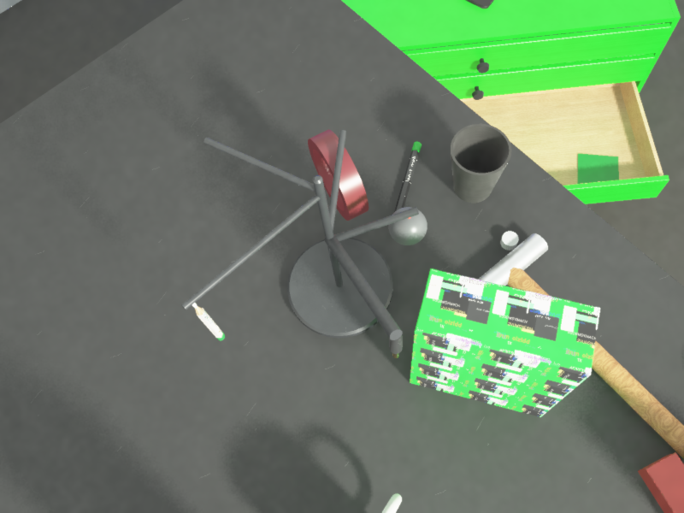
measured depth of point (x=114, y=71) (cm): 98.0
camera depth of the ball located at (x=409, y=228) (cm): 67.0
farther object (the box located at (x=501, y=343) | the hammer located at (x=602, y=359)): hammer
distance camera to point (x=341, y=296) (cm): 80.1
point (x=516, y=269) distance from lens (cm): 78.7
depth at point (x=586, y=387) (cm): 75.2
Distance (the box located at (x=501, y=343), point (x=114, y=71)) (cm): 71.5
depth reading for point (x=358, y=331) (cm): 78.5
